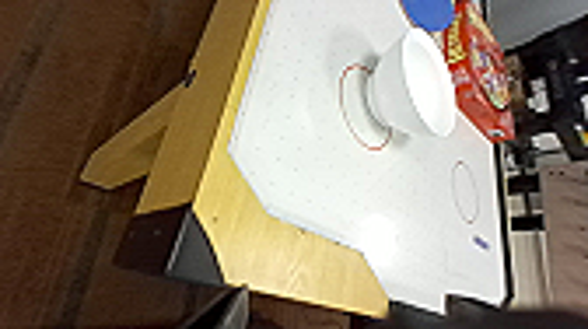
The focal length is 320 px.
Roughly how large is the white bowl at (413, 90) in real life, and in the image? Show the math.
True size ≈ 13.7 cm
Opposite edges: (413, 29), (413, 131)
Size in the image = 131 − 29 = 102 px
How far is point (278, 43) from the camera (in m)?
0.352
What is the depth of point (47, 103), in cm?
83.7
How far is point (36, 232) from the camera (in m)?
0.777
